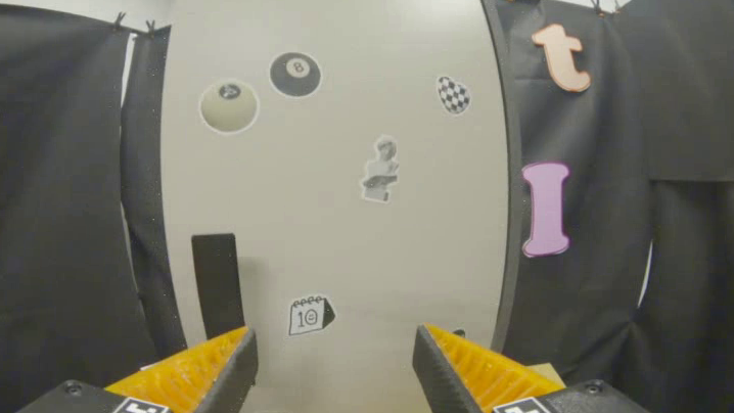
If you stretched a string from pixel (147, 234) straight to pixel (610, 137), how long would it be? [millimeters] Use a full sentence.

As the crow flies, pixel (147, 234) to pixel (610, 137) is 1564 millimeters.

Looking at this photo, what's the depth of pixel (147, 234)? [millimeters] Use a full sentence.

In camera coordinates, pixel (147, 234) has a depth of 944 millimeters.

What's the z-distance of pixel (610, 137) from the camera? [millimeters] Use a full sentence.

Pixel (610, 137) has a depth from the camera of 843 millimeters.

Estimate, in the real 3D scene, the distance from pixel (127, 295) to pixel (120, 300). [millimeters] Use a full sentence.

Measured in 3D, the distance from pixel (127, 295) to pixel (120, 300) is 34 millimeters.

